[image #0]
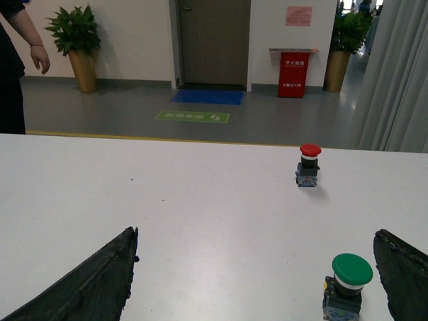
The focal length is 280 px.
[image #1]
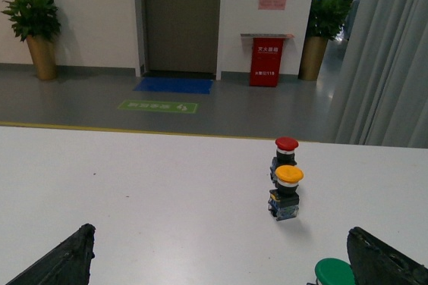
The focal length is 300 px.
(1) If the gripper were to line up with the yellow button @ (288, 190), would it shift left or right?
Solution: right
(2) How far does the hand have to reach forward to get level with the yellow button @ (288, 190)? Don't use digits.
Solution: twenty-six centimetres
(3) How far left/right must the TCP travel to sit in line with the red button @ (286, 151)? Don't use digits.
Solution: fourteen centimetres to the right
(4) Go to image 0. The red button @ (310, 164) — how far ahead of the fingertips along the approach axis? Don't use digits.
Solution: thirty-seven centimetres
